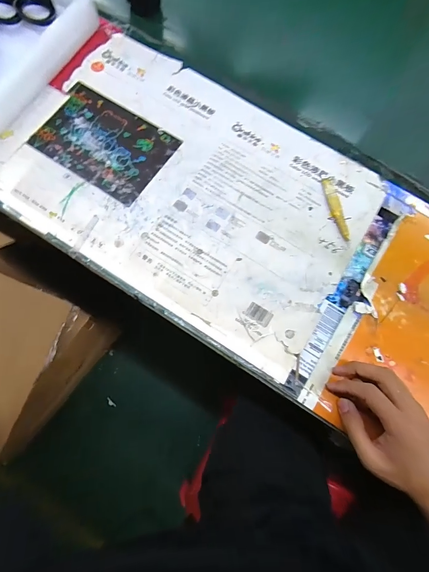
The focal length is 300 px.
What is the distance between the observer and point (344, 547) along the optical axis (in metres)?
0.394

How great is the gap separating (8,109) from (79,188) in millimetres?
175

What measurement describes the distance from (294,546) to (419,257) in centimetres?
44.9

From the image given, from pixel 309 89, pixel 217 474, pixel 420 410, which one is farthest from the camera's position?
pixel 309 89

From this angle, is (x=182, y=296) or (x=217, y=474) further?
(x=217, y=474)

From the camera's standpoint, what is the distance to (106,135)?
481 millimetres

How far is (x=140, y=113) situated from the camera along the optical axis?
497 millimetres

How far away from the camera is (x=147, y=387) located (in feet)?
3.731

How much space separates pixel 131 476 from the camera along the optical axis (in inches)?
33.86

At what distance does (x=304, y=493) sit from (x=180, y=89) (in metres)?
0.677

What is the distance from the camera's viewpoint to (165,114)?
0.499 m

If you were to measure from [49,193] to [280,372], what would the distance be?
1.393 feet

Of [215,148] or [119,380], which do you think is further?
[119,380]

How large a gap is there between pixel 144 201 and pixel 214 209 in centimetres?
10.8

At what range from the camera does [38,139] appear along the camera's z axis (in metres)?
0.470

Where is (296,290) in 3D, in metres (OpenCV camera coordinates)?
(0.118, 0.007, 0.429)

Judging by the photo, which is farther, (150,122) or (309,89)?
(309,89)

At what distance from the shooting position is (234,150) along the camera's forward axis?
48.6 cm

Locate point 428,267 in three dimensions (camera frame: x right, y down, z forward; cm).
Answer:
(32.3, -2.7, 44.7)

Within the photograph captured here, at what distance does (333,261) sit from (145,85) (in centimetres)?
43.7

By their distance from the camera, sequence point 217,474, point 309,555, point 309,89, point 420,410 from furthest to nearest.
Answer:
point 309,89
point 217,474
point 309,555
point 420,410

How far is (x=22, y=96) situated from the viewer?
1.566 ft

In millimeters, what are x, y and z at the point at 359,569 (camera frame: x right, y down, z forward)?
(184, 359, 375)
